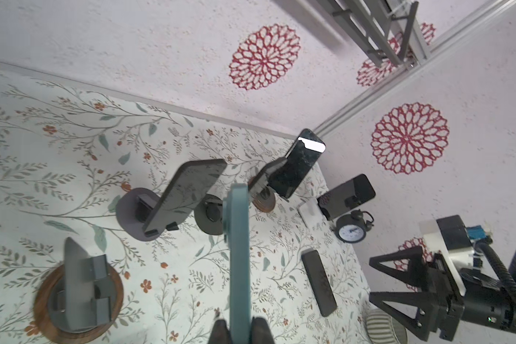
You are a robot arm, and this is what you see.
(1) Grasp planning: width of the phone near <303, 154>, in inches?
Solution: 2.7
